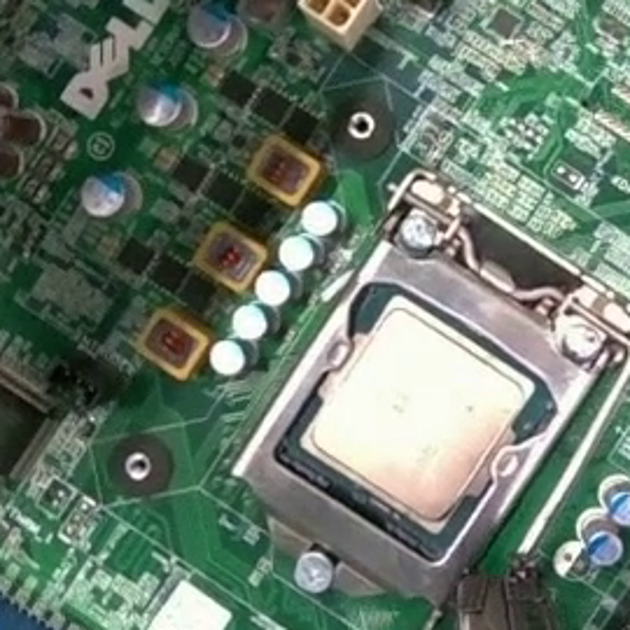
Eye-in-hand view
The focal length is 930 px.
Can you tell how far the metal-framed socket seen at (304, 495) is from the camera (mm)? 166 mm
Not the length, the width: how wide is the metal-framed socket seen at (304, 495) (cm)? 4.6 cm
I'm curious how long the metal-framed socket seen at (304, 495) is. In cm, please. 7.0 cm
